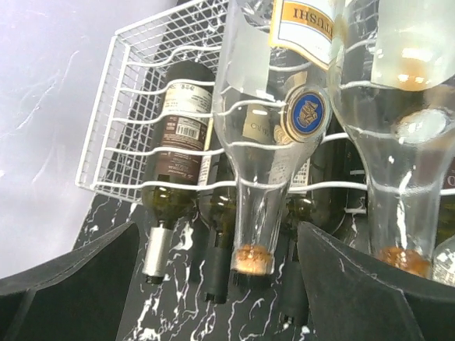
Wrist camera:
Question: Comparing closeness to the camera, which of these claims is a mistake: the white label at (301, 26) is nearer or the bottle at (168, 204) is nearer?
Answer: The bottle is nearer.

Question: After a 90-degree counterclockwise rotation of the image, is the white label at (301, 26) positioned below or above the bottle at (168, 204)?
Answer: Above.

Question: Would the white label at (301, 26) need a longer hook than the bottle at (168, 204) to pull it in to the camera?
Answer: No.

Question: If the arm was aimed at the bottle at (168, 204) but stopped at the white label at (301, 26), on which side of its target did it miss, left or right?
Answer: Right.

